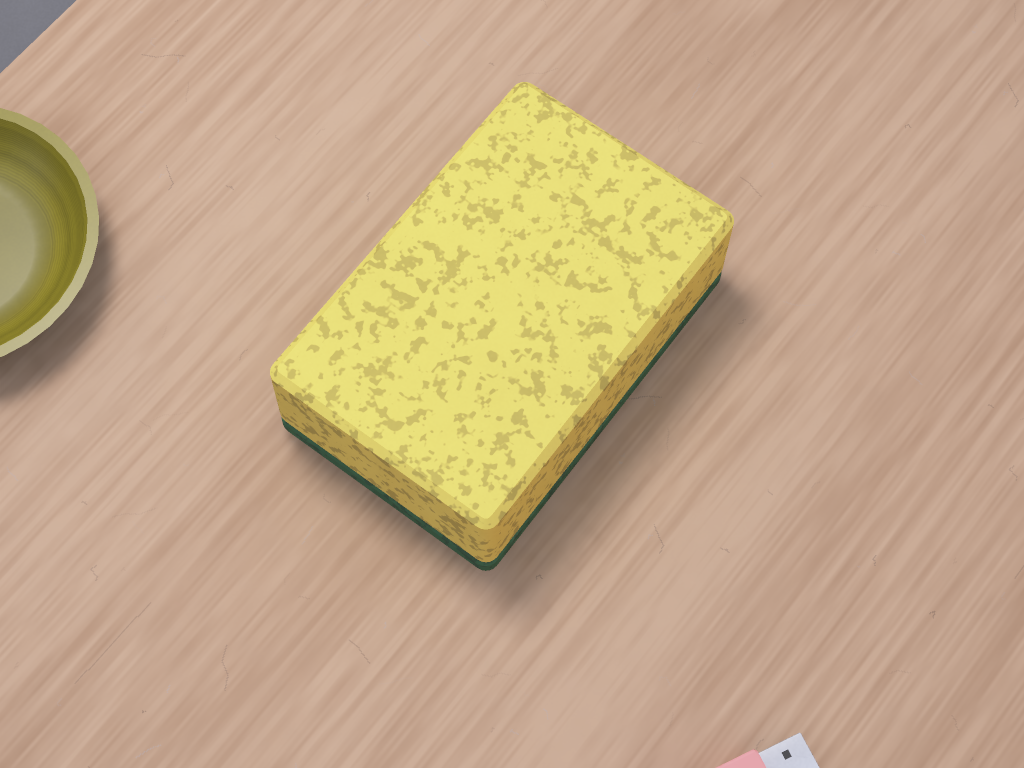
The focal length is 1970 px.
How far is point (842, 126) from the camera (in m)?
0.54
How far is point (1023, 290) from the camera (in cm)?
52.3
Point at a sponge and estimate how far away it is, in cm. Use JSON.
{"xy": [502, 323], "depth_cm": 47.9}
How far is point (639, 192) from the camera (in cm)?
49.3
